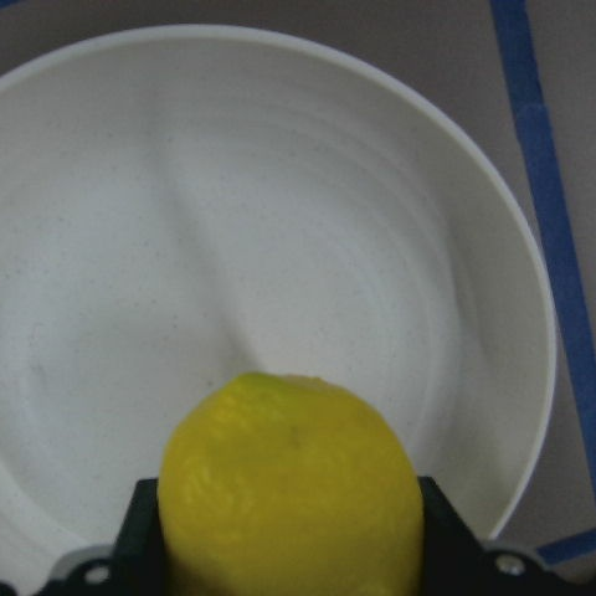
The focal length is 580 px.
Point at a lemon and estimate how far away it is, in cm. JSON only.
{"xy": [289, 493], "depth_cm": 12.7}
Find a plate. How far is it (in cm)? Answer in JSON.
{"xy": [165, 211], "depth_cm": 16.7}
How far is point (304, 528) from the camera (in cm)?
12.5
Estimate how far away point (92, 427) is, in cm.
18.3
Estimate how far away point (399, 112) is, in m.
0.15
